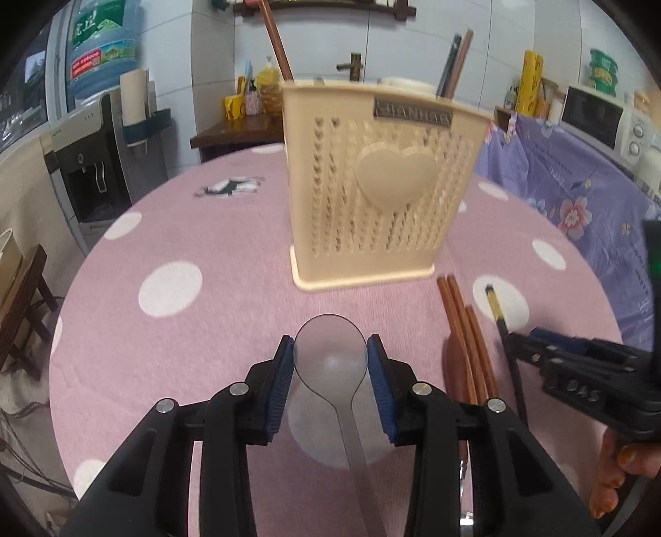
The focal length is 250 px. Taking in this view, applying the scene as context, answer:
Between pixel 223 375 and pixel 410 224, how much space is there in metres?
0.171

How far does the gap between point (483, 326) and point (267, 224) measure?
0.797 ft

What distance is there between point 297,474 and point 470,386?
0.125m

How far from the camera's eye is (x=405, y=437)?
6.1cm

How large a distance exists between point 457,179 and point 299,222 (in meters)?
0.116

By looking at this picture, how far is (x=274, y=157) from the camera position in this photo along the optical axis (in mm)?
444

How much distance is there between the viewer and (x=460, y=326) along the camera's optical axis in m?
0.185

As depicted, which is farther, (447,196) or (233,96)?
(233,96)

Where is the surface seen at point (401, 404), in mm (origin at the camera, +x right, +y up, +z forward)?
(22, -40, 70)

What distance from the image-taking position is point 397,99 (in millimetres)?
110

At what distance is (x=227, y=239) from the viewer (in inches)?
10.00

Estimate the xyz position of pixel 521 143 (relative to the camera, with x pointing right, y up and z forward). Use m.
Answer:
(0.809, 0.567, 0.732)

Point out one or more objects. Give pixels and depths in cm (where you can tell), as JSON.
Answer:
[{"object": "cream perforated utensil holder", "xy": [380, 194], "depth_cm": 15.5}, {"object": "water dispenser", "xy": [91, 165]}, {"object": "pink dotted table", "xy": [186, 331], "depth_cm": 17.1}, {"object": "metal spoon", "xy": [331, 355], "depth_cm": 11.1}]

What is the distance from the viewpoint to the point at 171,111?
0.603 m

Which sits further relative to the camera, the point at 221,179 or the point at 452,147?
the point at 221,179

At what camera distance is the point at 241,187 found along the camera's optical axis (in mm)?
346

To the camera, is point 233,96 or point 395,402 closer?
point 395,402

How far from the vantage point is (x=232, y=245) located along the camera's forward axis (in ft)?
0.808
